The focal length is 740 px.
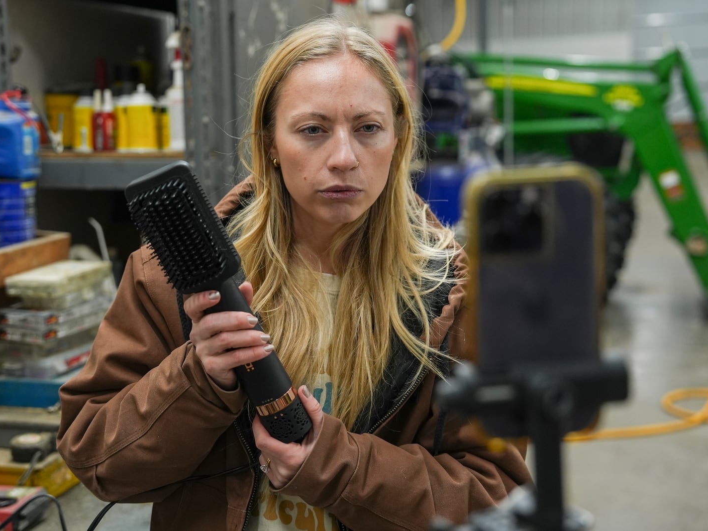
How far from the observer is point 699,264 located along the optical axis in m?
4.34

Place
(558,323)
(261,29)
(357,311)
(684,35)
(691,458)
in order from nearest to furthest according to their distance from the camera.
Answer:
(558,323), (357,311), (261,29), (691,458), (684,35)

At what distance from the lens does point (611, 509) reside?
99.7 inches

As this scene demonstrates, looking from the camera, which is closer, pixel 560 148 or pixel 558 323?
pixel 558 323

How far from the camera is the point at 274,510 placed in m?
1.17

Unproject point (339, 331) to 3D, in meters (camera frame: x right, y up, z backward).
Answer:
(-0.02, -0.11, -1.23)

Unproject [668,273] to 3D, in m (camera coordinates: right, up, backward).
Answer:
(2.45, -0.06, -5.77)

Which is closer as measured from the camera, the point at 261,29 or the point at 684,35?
the point at 261,29

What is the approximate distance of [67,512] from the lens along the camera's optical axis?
146cm

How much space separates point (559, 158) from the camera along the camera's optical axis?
456 centimetres

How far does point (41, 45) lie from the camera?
2.26 metres

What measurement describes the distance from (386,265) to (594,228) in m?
0.82

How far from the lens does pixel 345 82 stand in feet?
3.72

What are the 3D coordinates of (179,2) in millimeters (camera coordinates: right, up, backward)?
(-437, 658, -1857)

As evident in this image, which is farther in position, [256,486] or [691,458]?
[691,458]

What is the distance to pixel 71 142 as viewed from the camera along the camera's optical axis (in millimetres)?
2250

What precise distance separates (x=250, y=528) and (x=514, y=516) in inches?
31.1

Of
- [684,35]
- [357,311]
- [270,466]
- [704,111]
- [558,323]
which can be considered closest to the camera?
[558,323]

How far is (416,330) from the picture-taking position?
1.23 meters

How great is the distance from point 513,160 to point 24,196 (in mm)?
3303

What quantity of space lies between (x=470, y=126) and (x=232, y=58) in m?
2.86

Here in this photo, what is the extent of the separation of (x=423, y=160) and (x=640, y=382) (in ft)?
7.97

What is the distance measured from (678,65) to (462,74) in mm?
1244
